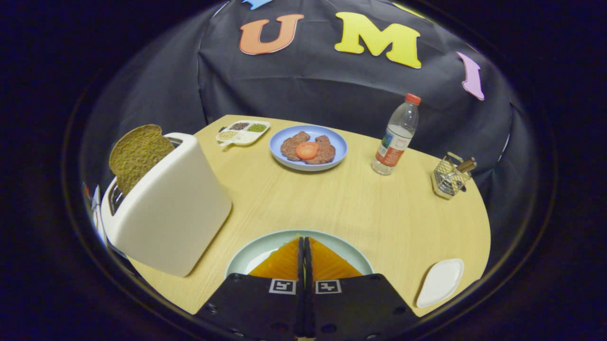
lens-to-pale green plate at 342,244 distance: 19.1 cm
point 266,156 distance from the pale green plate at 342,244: 30.3 cm
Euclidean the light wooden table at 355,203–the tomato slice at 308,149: 18.8 cm
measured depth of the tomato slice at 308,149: 37.5 cm
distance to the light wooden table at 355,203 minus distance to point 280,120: -27.3 cm
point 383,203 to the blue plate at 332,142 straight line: 24.5 cm
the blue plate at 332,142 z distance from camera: 43.3 cm
